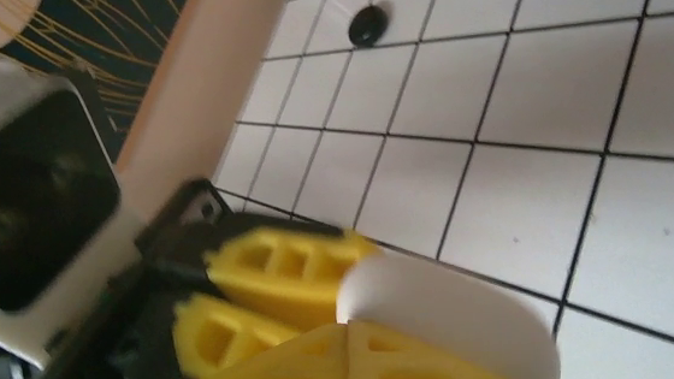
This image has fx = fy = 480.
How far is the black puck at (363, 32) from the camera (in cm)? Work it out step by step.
True size ≈ 4.9 cm
Endpoints: (354, 45), (381, 9)
Apparent size = √((381 − 354)² + (45 − 9)²) = 45 px
Depth = focal length × true size ÷ apparent size = 480 × 4.9 ÷ 45 = 52.3 cm
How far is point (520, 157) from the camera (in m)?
0.349
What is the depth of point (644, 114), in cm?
29.7
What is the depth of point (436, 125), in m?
0.418
